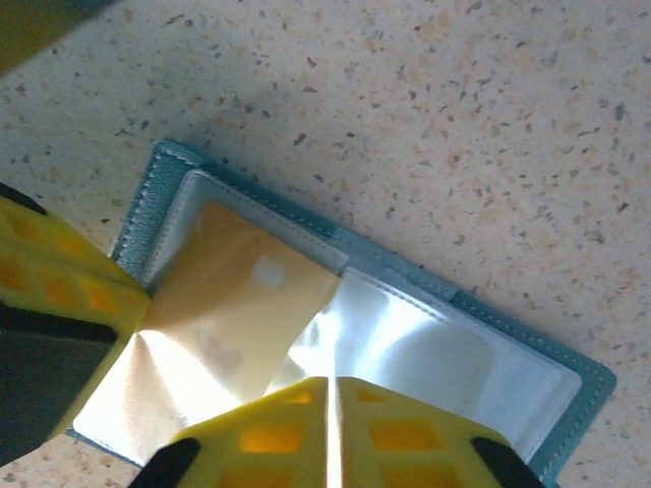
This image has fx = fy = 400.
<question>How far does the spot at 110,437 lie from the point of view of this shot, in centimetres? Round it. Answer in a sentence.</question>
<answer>The camera is 13 cm from the spot at 110,437.</answer>
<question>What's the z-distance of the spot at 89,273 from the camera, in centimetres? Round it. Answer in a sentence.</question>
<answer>The camera is 10 cm from the spot at 89,273.</answer>
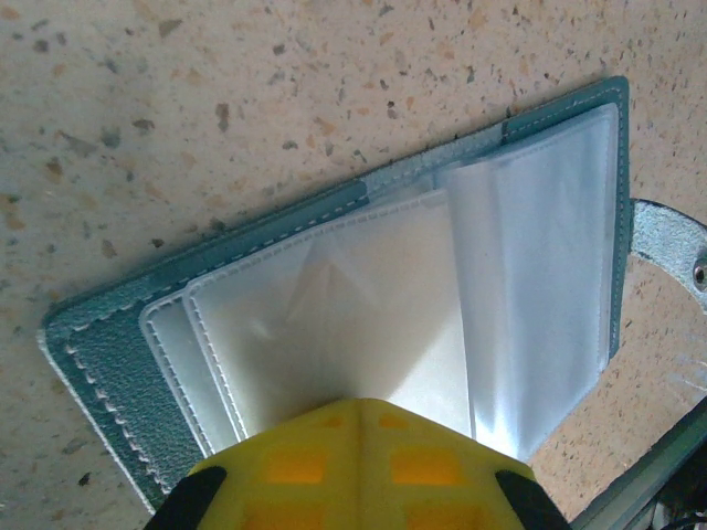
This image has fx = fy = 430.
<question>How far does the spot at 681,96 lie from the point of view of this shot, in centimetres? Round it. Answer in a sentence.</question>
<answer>The camera is 16 cm from the spot at 681,96.</answer>
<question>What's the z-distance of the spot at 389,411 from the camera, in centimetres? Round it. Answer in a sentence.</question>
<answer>The camera is 8 cm from the spot at 389,411.</answer>
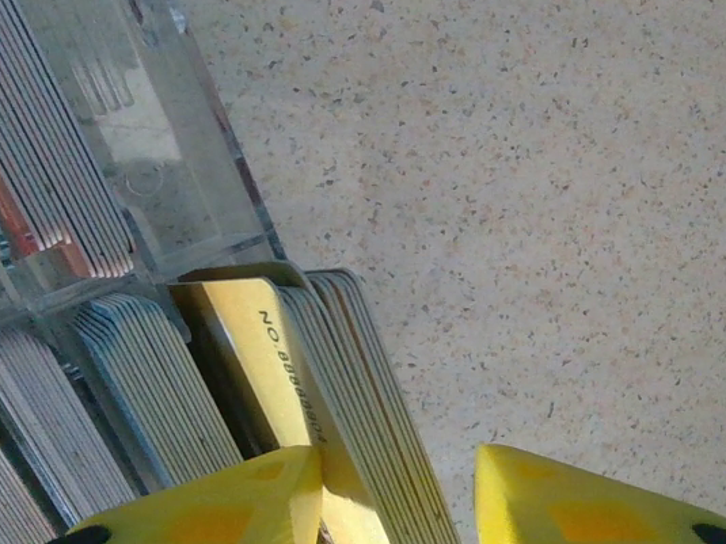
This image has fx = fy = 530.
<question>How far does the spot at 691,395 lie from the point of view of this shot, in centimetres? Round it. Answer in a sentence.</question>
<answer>The camera is 29 cm from the spot at 691,395.</answer>
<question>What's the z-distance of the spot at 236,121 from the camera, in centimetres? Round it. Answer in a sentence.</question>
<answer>The camera is 19 cm from the spot at 236,121.</answer>
